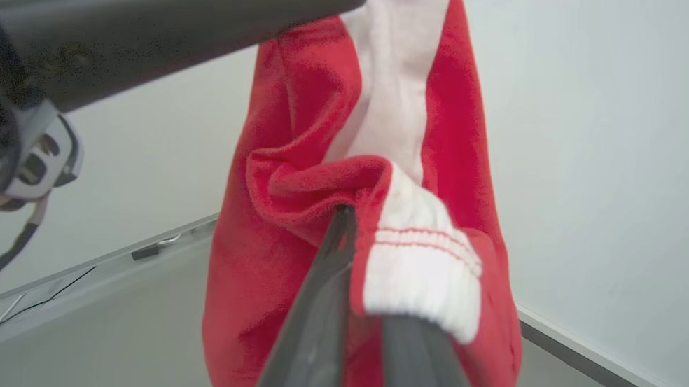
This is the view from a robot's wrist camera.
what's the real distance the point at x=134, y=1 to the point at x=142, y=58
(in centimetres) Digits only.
1.4
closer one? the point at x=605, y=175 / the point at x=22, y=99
point at x=22, y=99
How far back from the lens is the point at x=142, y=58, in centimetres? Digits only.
9.7
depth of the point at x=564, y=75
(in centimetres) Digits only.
47.0
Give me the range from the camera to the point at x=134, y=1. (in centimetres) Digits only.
9.1
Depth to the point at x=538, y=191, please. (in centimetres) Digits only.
55.1
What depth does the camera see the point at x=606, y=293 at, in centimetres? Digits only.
50.9
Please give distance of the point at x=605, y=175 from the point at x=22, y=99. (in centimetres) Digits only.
60.4
